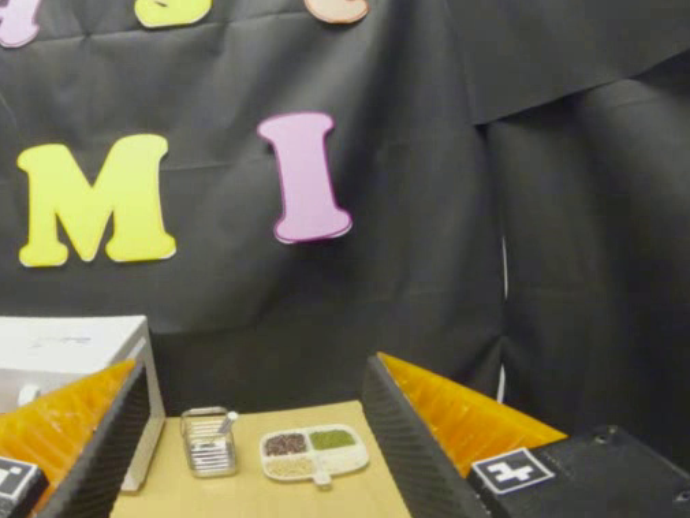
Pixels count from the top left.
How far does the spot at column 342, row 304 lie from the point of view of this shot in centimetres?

about 93.0 cm

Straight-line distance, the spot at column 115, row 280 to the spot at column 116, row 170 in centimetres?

about 26.8 cm

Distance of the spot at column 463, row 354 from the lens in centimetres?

about 99.1 cm

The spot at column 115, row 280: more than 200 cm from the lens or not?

no

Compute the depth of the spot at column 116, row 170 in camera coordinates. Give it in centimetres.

about 80.4 cm

